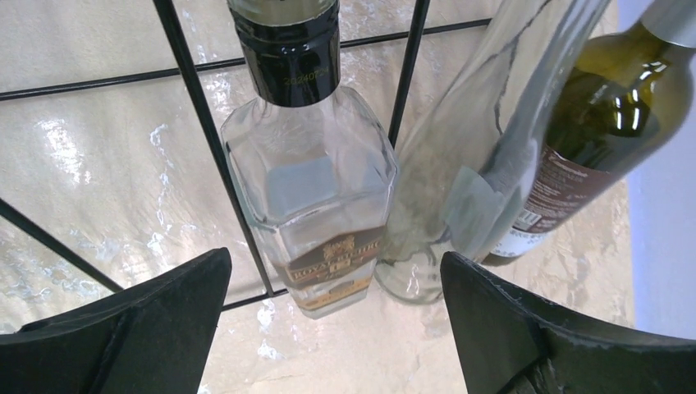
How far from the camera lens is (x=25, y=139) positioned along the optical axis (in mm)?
251

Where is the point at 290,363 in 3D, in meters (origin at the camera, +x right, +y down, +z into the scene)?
(-0.060, 0.160, 0.343)

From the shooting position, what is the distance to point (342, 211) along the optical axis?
0.488 ft

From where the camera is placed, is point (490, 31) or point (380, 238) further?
point (380, 238)

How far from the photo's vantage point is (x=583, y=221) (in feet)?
1.364

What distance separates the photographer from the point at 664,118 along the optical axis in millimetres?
177

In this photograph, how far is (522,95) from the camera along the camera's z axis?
145mm

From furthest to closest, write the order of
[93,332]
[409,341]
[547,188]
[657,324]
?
[657,324] → [409,341] → [547,188] → [93,332]

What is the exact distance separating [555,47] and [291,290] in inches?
6.94

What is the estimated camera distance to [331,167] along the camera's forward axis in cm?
13.7

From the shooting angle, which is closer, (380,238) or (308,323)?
(380,238)

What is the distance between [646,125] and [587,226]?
282mm

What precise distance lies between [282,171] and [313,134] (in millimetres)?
19

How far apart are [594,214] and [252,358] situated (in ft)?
1.360

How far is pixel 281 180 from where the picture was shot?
13.5 centimetres

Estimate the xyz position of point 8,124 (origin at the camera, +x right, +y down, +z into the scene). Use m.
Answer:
(-0.243, -0.052, 0.247)

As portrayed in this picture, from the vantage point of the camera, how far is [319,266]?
0.182 m
